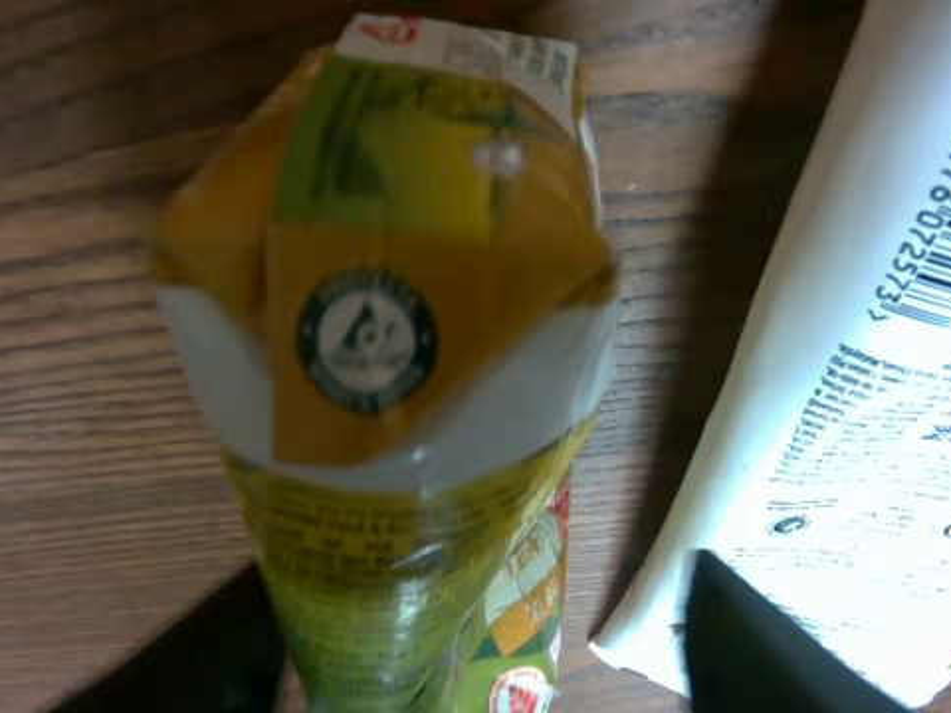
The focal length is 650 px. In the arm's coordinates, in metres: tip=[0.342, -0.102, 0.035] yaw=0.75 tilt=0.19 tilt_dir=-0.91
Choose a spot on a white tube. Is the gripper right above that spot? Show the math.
White tube: pixel (894, 486)
Going straight down, the gripper lands at: (476, 396)
Gap right in the image ≈ 0.060 m
Gap up in the image ≈ 0.016 m (measured parallel to the ground, though from here the point appears below the landing spot)
Image right, in the arm's axes = (cos(yaw), sin(yaw)) = (cos(0.75), sin(0.75)) = (0.732, 0.682)
Image up, in the arm's axes = (-sin(yaw), cos(yaw)) = (-0.682, 0.732)
Move = gap right × image right + gap up × image up = 0.060 × (0.732, 0.682) + 0.016 × (-0.682, 0.732) = (0.033, 0.053) m
Goal = tip + move = (0.342, -0.102) + (0.033, 0.053) = (0.375, -0.049) m
Length of the move = √(0.033² + 0.053²) = 0.062 m
Lined up (within 0.02 m)? 0.062 ≥ 0.02, so no
